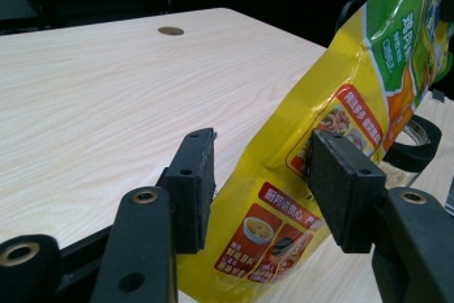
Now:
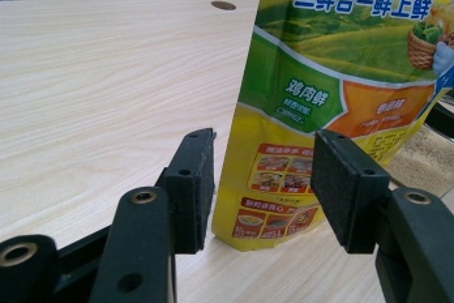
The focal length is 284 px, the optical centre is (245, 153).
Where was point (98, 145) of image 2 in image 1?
[21, 202]
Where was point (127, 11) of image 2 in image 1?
[66, 45]
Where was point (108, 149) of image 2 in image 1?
[33, 206]
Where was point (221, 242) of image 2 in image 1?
hidden
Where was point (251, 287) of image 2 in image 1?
out of view
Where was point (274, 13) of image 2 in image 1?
moved
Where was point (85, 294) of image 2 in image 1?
on the gripper
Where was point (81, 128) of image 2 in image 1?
[2, 185]
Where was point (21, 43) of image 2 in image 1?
out of view
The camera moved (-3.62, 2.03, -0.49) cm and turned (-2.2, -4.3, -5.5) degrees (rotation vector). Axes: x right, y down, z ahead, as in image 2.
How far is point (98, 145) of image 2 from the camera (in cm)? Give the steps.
Same point in image 1: (21, 202)
Lens distortion: small
Corrected for the turn = (21, 202) rotated by (2.2, 4.3, 5.5) degrees = (52, 169)
Parallax in x = 52 - 98 = -46 px
Pixels from centre = 52 - 245 = -193 px
Depth = (focal length * move right - pixels from centre * move ahead) / parallax = (284 * (-3.62) - (-193) * (-0.49)) / (-46) = (-1028.08 - 94.57) / (-46) = -1122.65 / (-46) = 24.4 cm
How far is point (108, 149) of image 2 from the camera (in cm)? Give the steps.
Same point in image 1: (33, 206)
Lens distortion: small
Corrected for the turn = (33, 206) rotated by (2.2, 4.3, 5.5) degrees = (62, 174)
Parallax in x = 62 - 108 = -46 px
Pixels from centre = 62 - 245 = -183 px
Depth = (focal length * move right - pixels from centre * move ahead) / parallax = (284 * (-3.62) - (-183) * (-0.49)) / (-46) = (-1028.08 - 89.67) / (-46) = -1117.75 / (-46) = 24.3 cm
